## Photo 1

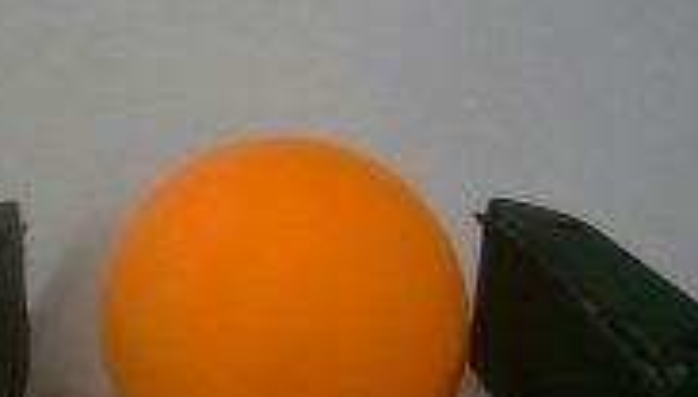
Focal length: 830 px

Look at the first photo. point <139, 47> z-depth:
13.8 cm
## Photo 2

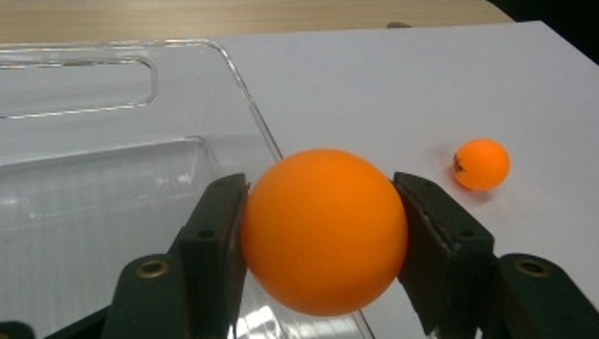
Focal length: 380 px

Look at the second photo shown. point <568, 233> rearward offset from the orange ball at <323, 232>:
23.8 cm
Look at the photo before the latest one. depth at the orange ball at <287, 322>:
7.8 cm
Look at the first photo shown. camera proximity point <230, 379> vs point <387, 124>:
Point <230, 379>
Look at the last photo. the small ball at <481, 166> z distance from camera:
28.2 cm
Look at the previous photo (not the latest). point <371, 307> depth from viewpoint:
8.1 cm
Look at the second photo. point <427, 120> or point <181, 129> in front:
Point <181, 129>
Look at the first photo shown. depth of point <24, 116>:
12.6 cm
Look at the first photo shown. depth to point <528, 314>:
8.9 cm
